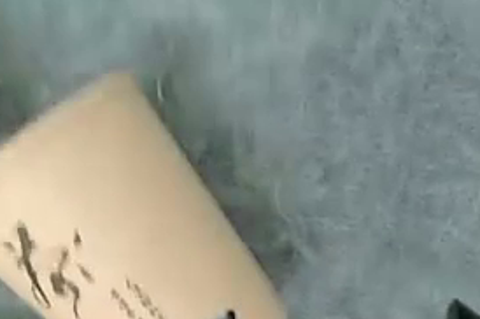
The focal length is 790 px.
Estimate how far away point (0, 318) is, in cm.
26.0
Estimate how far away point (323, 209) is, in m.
0.273
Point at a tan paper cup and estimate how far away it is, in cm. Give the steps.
Pixel: (90, 214)
Edges: (39, 311), (210, 195)
Apparent size = √((210 - 39)² + (311 - 195)²) = 207 px
Actual size ≈ 5.8 cm
Distance = focal length · actual size / apparent size = 790 · 5.8 / 207 = 22.1 cm
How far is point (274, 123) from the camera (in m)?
0.274
